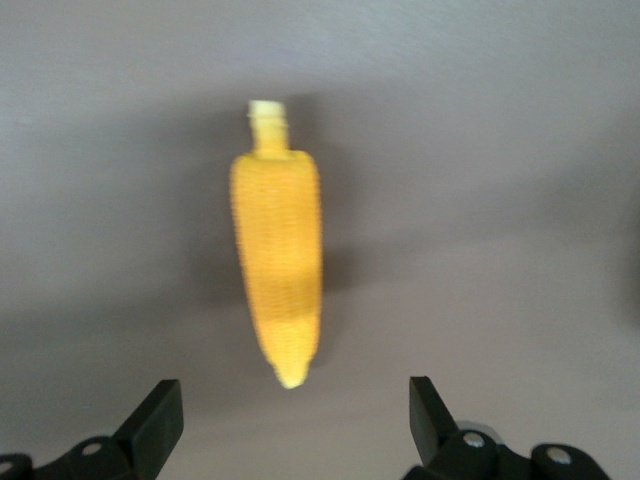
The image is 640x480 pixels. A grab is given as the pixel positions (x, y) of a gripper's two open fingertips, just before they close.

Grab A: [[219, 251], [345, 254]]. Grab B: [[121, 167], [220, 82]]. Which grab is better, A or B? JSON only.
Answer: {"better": "A", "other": "misses"}

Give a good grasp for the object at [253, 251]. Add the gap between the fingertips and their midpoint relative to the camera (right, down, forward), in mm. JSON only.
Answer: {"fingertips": [[232, 263], [335, 259]], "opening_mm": 72, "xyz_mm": [-27, 14, 270]}

